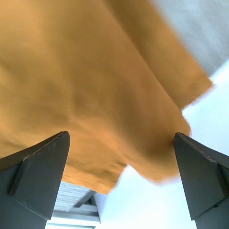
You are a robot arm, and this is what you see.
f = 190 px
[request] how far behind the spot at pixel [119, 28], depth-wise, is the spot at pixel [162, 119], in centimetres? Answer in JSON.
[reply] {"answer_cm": 2.7}
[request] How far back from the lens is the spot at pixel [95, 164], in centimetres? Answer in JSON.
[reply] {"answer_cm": 20.6}
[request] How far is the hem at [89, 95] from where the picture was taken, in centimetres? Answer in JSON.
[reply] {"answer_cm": 15.0}
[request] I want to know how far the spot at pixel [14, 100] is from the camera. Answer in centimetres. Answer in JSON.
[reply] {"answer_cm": 14.4}
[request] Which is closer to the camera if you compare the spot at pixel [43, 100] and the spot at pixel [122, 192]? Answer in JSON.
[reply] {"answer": "spot at pixel [43, 100]"}
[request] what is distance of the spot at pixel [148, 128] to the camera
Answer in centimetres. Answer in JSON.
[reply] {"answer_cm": 15.4}
